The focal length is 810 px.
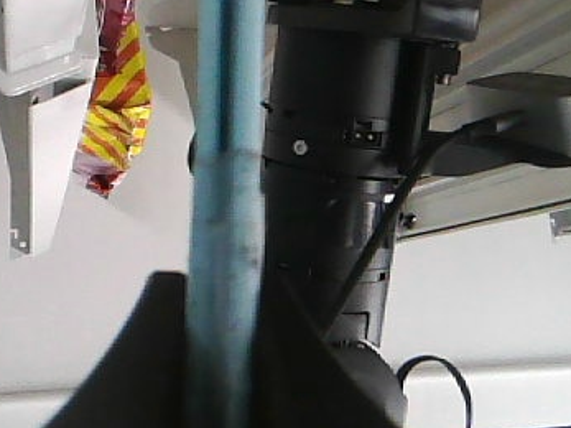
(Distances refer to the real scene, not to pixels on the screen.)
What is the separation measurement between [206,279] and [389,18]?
221 millimetres

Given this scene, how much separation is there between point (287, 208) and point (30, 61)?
119 mm

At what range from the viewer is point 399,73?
31.9 centimetres

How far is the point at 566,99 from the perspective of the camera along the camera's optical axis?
322mm

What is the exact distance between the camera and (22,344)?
4.014ft

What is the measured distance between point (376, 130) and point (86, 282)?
39.39 inches

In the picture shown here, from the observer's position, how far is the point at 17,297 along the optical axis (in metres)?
1.218

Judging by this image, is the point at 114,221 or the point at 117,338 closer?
the point at 117,338

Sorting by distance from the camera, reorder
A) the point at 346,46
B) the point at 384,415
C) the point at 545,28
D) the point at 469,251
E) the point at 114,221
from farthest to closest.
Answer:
the point at 469,251 → the point at 114,221 → the point at 545,28 → the point at 346,46 → the point at 384,415

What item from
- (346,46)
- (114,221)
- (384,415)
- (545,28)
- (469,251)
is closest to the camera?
(384,415)

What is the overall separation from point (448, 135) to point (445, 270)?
3.643 ft

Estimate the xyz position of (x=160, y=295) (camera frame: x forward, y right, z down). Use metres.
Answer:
(0.107, -0.016, 0.011)

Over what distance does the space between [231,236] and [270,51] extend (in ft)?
1.976

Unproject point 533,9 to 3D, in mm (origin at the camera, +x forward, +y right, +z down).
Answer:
(482, 147, -122)

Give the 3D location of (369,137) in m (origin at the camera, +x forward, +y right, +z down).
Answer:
(0.317, 0.033, -0.030)

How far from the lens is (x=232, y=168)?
100 millimetres

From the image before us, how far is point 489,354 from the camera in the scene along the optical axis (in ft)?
4.777

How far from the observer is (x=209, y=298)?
9.7 centimetres

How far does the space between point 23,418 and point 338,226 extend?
1.039 meters

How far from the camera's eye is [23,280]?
122.0 cm

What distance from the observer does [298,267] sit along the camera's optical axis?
1.064 feet

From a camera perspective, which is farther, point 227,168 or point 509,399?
point 509,399

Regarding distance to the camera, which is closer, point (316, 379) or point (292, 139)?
point (316, 379)
